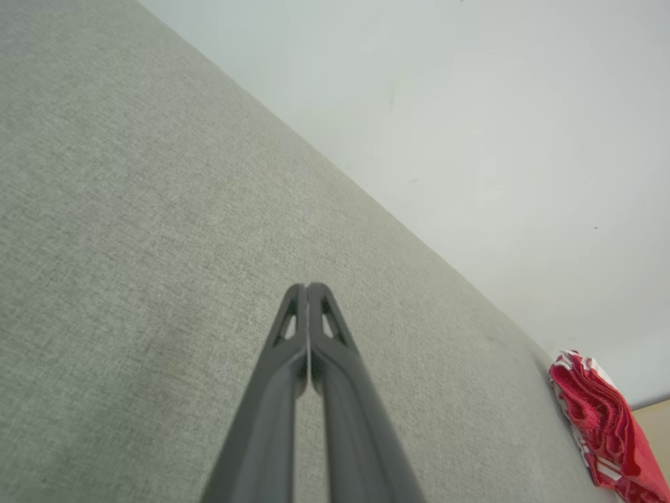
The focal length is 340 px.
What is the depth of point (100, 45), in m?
0.226
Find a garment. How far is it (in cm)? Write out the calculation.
Position in the image: (606, 425)
Edges: (578, 444), (634, 419)
Apparent size = √((634 − 578)² + (444 − 419)²) = 61 px
Physical size ≈ 6.9 cm
Depth = focal length × physical size ÷ apparent size = 340 × 6.9 ÷ 61 = 38.5 cm
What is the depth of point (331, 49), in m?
0.551
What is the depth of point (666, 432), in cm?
99.1
